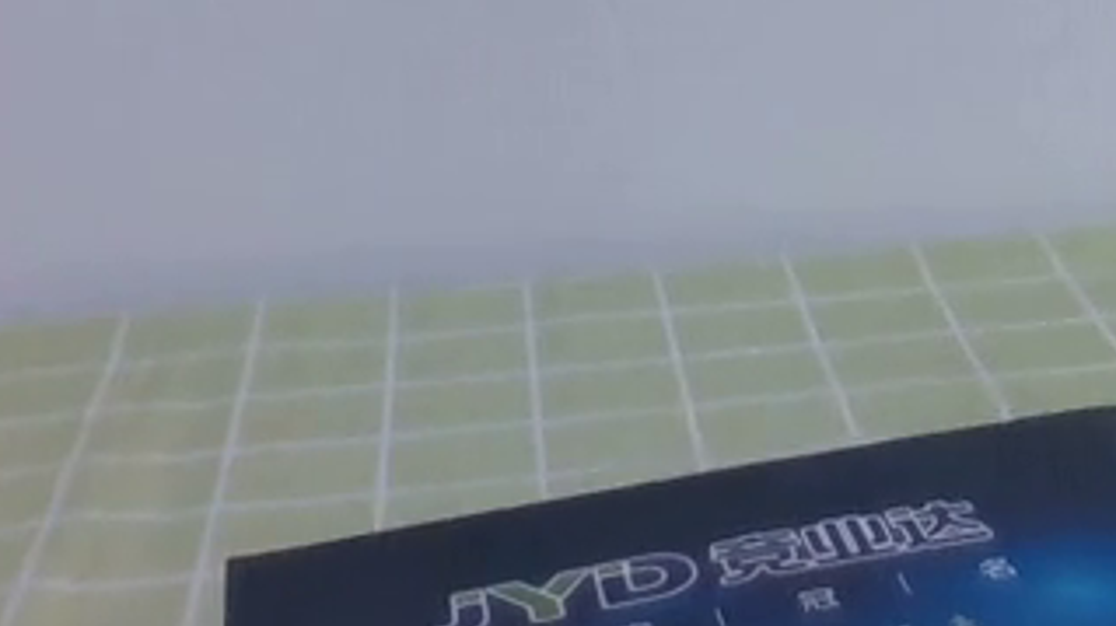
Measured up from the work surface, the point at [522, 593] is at 6 cm.
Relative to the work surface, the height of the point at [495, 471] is 0 cm.
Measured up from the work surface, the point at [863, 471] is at 7 cm.
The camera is 29 cm above the work surface.
